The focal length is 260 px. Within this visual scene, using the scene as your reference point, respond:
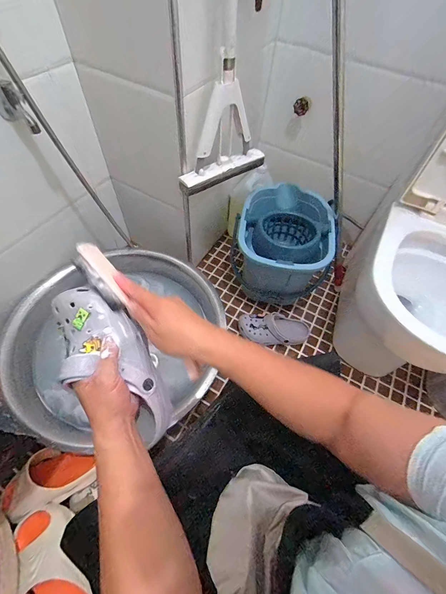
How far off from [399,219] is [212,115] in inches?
21.46

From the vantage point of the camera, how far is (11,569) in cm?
50.3

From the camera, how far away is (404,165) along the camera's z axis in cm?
84.4

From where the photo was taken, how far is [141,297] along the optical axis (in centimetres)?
33.0

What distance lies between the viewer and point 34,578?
1.598 feet

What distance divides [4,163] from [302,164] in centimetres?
94.7

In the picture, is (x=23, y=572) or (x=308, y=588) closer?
(x=308, y=588)

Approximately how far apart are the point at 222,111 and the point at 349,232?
0.795 m

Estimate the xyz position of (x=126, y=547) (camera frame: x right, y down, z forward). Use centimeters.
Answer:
(-9.4, 24.5, 25.7)

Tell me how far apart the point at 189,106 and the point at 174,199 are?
0.354m

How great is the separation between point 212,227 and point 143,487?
92.8cm

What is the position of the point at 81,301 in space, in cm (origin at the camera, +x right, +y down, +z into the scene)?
(-18.5, 0.5, 34.4)

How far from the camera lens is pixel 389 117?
2.777ft

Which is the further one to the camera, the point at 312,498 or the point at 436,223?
the point at 436,223

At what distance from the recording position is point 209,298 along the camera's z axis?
2.792ft

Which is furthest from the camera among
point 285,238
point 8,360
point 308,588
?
point 285,238

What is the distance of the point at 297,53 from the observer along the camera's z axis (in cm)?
78.2

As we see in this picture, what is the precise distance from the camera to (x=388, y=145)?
877 millimetres

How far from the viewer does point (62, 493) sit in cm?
60.2

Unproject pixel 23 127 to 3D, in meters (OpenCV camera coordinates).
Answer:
(-0.458, -0.388, 0.604)

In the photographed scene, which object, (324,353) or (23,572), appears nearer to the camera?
(23,572)

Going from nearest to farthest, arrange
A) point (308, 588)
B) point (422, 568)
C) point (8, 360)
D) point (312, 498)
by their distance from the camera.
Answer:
point (422, 568) < point (308, 588) < point (312, 498) < point (8, 360)

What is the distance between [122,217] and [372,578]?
107.3 cm
